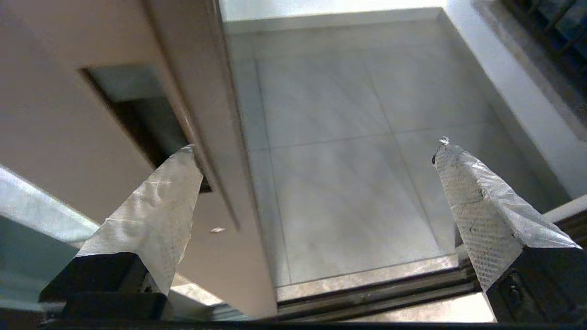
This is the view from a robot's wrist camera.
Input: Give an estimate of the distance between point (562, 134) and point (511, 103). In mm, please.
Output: 299 millimetres
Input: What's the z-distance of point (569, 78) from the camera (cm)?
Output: 121.4 centimetres
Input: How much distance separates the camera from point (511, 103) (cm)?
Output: 145.4 centimetres
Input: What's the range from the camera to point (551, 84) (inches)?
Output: 48.6 inches
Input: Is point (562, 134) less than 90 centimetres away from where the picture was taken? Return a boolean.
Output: False
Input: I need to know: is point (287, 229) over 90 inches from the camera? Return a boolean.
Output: False
